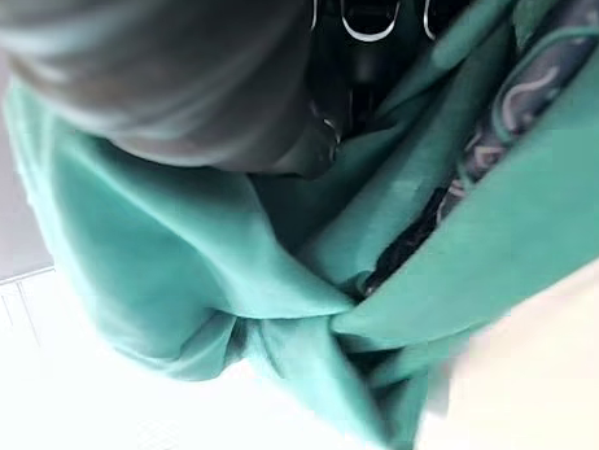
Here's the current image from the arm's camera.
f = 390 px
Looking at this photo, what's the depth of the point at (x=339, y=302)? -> The point at (x=339, y=302) lies at roughly 10.5 centimeters from the camera.
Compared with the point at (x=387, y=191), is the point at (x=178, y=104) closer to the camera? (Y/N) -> Y
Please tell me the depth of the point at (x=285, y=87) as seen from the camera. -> The distance from the camera to the point at (x=285, y=87) comes out to 7.1 centimeters.
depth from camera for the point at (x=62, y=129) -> The range from the camera to the point at (x=62, y=129) is 8.1 centimeters.
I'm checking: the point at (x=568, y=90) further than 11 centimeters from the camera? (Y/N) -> N
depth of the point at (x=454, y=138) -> The photo places the point at (x=454, y=138) at a depth of 9.0 centimeters.
